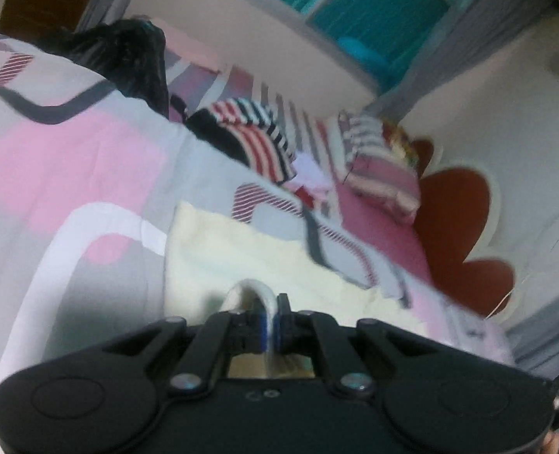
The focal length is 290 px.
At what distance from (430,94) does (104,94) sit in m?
2.070

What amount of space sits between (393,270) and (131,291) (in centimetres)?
44.3

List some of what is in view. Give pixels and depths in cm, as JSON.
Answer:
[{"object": "black bag", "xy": [132, 56], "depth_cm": 51.1}, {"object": "patterned bedspread", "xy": [66, 153], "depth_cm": 19.1}, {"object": "red-brown headboard", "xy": [458, 222], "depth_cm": 138.3}, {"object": "small cream garment", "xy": [240, 250], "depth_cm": 26.8}]

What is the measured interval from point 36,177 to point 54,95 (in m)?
0.118

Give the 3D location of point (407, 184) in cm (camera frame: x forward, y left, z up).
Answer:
(137.7, -66.1, 21.9)

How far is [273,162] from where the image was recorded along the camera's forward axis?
0.774 m

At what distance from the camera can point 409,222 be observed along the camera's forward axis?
1.488m

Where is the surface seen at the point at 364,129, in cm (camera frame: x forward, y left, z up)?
(149.2, -47.6, 54.0)

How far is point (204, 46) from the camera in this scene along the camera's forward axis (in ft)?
4.227

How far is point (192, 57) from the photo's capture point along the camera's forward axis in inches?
46.18

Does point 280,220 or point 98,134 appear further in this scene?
point 280,220

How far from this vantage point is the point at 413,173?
142.2 centimetres

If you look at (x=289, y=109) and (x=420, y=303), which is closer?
(x=420, y=303)

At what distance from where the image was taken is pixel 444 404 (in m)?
0.047

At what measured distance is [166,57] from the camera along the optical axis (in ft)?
3.439

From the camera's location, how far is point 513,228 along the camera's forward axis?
113.5 cm

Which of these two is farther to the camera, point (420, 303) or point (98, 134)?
point (420, 303)

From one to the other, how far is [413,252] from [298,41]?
4.530ft
